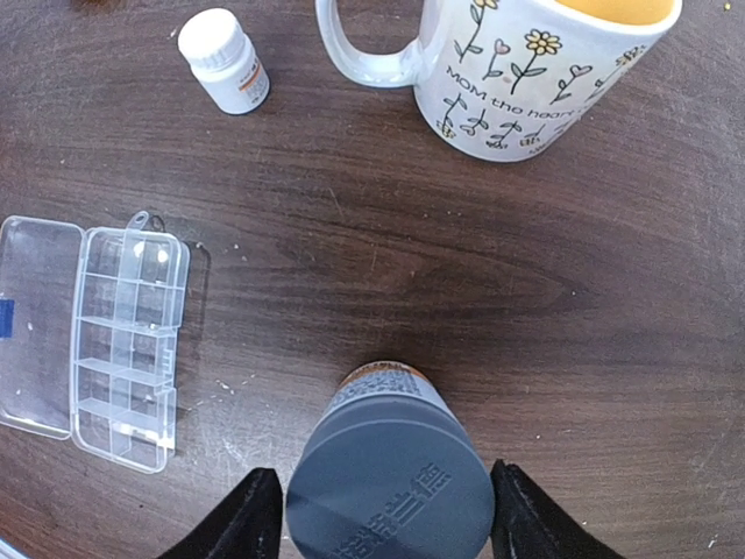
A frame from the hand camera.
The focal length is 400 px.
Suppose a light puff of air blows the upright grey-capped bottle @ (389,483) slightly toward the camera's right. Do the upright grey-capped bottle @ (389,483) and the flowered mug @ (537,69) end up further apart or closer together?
closer together
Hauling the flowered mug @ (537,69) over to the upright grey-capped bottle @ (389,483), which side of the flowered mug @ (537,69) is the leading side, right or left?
left
